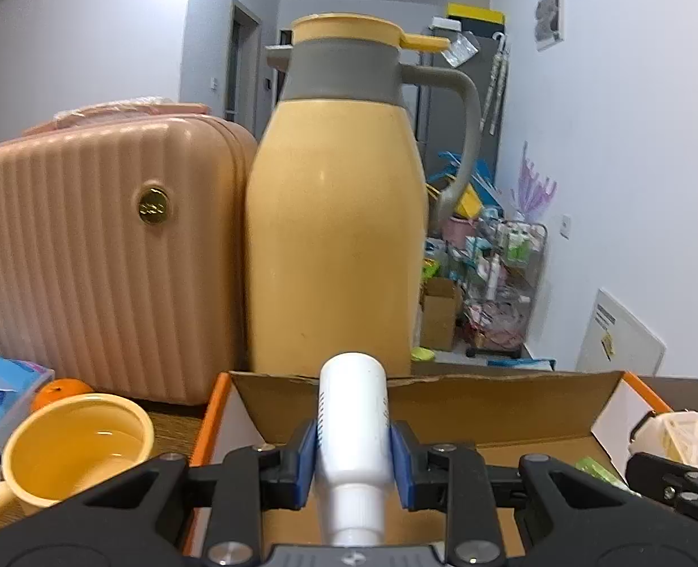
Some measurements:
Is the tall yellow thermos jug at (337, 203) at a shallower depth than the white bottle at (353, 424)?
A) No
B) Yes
A)
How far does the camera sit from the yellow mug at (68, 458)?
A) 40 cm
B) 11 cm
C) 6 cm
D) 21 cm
D)
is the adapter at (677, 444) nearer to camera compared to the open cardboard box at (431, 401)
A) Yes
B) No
A)
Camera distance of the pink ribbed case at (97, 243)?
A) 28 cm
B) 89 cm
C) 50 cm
A)
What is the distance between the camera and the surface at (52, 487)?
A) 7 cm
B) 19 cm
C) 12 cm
B)
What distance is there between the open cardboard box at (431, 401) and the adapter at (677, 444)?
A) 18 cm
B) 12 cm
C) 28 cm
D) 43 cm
A)
